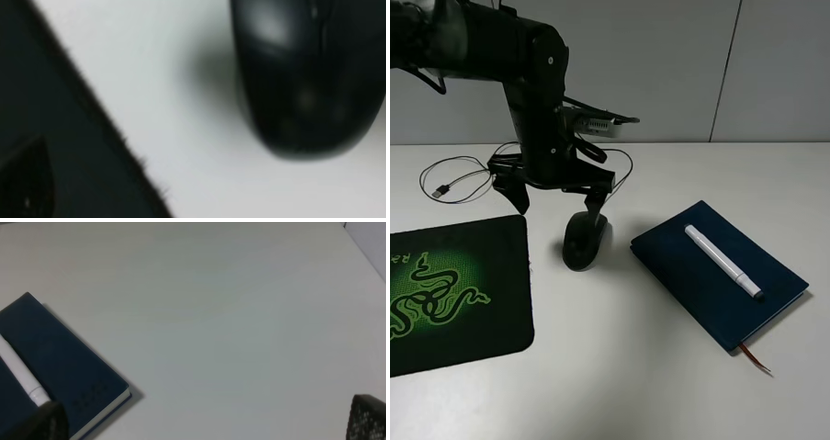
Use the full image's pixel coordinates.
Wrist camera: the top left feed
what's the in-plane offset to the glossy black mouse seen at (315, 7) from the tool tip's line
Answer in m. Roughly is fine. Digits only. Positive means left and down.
(-0.03, -0.03)

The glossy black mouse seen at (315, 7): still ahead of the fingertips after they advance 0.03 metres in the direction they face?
Yes

